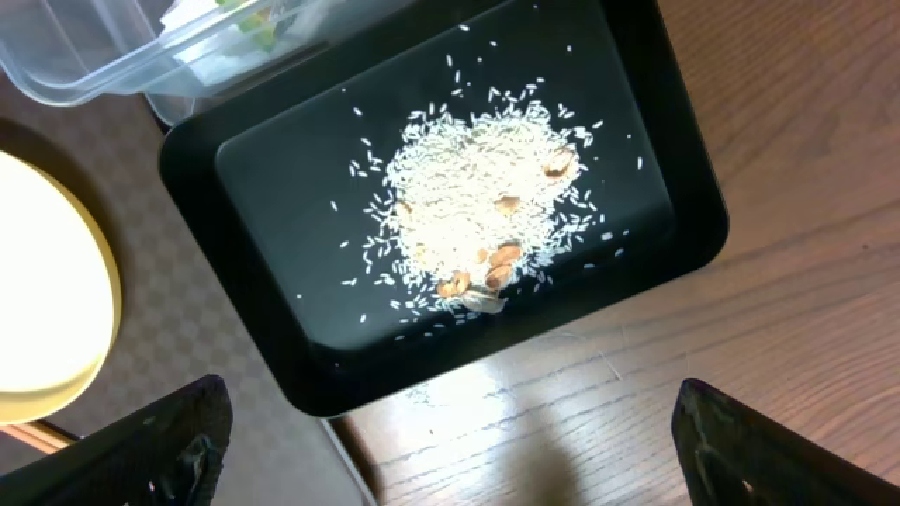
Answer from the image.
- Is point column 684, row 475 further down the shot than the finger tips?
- Yes.
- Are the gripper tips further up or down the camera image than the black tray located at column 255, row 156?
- The gripper tips are further down in the camera image.
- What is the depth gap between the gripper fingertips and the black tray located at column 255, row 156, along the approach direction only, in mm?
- Approx. 205 mm.
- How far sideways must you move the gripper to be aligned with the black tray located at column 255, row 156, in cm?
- Best guess: 12 cm to the left.
